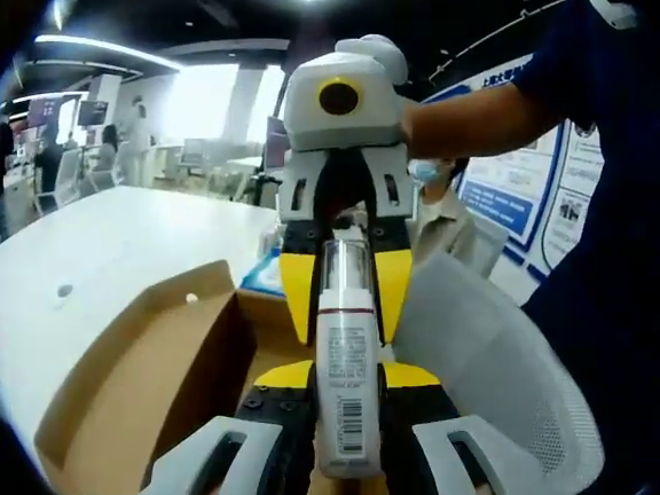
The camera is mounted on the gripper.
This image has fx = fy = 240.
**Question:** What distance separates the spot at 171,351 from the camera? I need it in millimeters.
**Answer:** 179

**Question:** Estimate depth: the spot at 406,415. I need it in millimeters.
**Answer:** 61

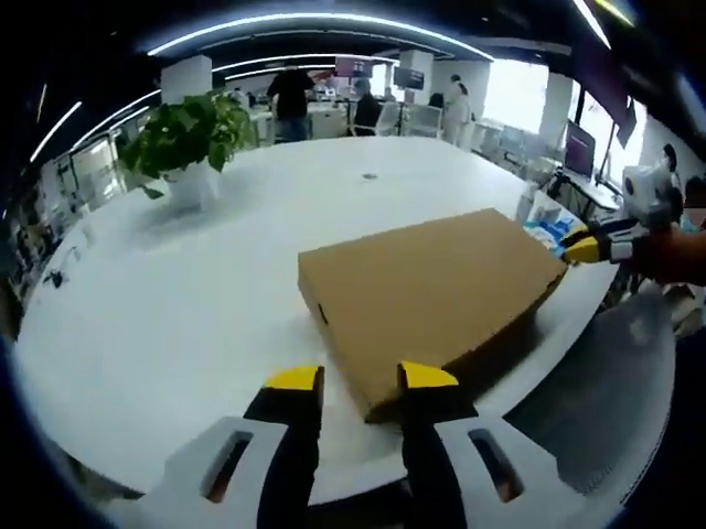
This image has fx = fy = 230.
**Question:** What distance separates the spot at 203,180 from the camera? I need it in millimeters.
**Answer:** 457

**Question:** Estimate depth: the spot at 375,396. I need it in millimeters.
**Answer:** 125

